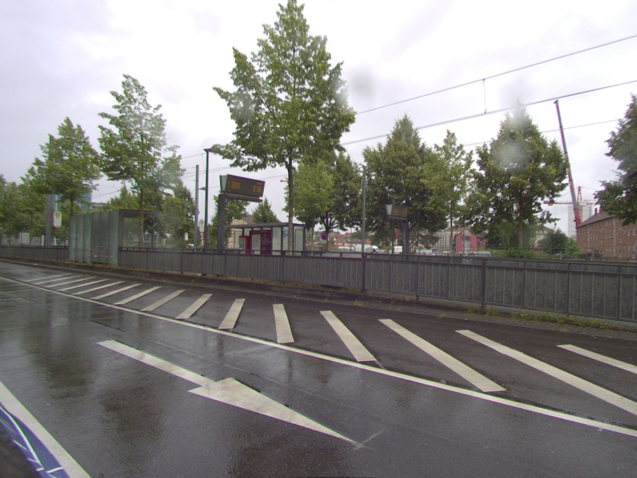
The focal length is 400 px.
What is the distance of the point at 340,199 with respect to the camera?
38.8m

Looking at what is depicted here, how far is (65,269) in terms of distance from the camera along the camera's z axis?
76.8 ft

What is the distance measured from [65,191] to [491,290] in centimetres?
2602

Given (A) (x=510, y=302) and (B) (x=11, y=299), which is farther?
(B) (x=11, y=299)

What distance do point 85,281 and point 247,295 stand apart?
10222mm

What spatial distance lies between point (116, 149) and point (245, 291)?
9934 mm

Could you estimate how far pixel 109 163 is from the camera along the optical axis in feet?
56.6

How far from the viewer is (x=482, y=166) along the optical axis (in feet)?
95.3

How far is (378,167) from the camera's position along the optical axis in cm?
3435

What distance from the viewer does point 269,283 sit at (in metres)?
11.7

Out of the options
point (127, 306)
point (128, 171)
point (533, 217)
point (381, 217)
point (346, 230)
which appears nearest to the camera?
point (127, 306)

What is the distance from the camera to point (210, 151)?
47.4 feet

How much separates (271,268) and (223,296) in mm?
1620

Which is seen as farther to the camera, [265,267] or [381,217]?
[381,217]

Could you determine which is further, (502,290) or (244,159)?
(244,159)

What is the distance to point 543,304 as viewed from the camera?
6716mm

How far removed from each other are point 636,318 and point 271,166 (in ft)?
33.0

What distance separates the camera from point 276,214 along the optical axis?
4925 centimetres

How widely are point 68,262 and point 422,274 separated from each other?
23.0 m

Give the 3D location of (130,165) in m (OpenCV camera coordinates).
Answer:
(-7.95, -3.04, 17.23)

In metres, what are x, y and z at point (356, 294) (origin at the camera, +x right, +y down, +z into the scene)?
(0.90, 1.27, 9.27)

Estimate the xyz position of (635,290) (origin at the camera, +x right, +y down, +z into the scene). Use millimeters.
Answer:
(4854, 760, 5851)

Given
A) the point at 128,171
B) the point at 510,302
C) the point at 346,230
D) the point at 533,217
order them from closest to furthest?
the point at 510,302 → the point at 128,171 → the point at 533,217 → the point at 346,230
